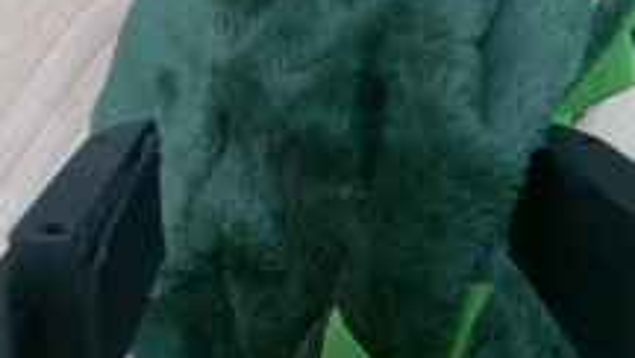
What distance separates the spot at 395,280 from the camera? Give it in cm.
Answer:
8.2
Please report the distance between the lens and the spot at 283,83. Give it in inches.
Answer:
4.1
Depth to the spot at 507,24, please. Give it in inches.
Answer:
3.7
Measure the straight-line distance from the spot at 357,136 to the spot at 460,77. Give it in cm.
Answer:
1.9
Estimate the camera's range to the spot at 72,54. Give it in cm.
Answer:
19.7
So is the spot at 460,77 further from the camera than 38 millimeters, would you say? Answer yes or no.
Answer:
Yes.
